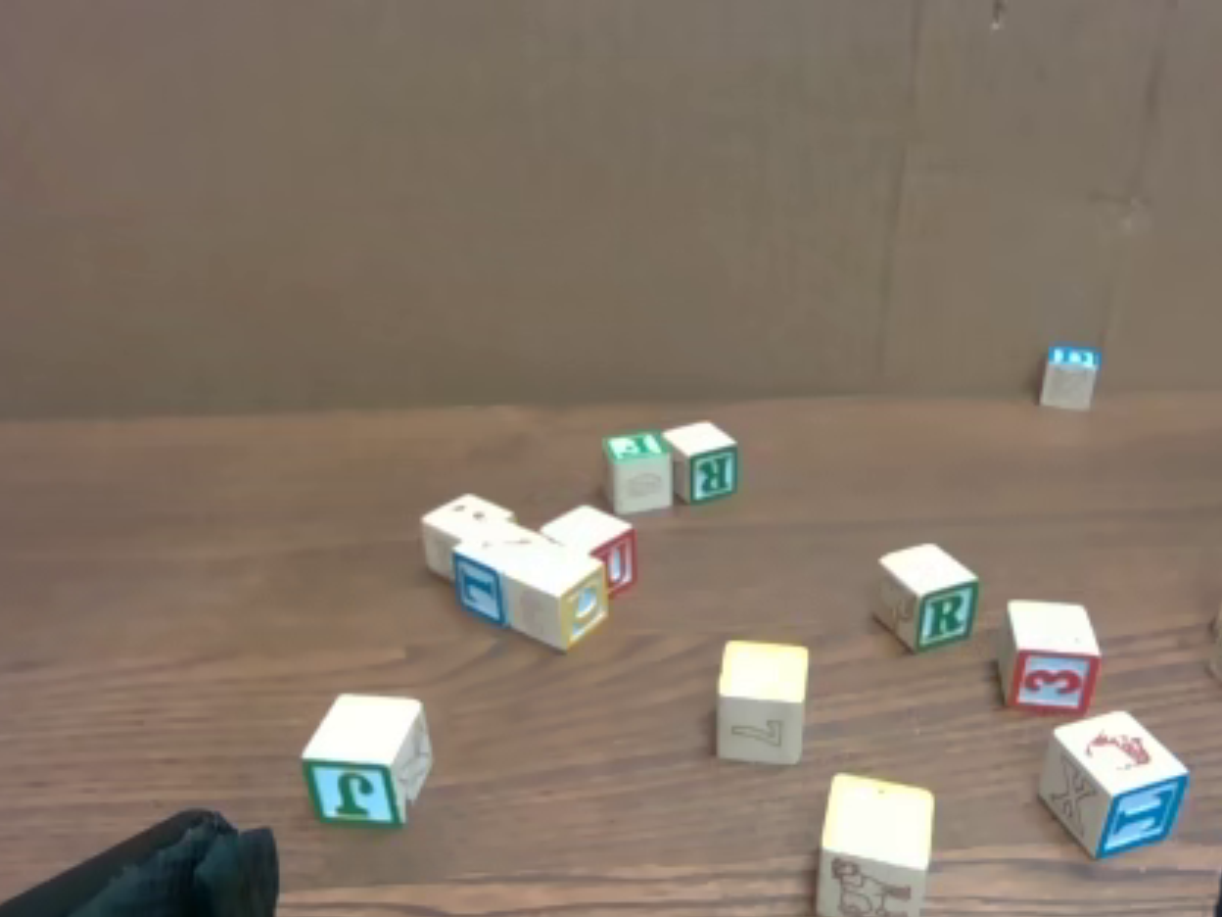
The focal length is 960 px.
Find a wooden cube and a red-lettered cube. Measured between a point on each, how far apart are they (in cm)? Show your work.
Wooden cube: at (371, 748), depth ≈ 30.3 cm
Red-lettered cube: at (586, 530), depth ≈ 41.9 cm
Offset across the image ≈ 8.7 cm
Depth offset = 41.9 − 30.3 = 11.6 cm
Straight-line distance = √(offset across the image² + depth offset²) = √(8.7² + 11.6²) = 14.5 cm
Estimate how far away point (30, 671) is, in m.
0.382
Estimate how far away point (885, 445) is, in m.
0.565
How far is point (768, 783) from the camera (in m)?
0.331
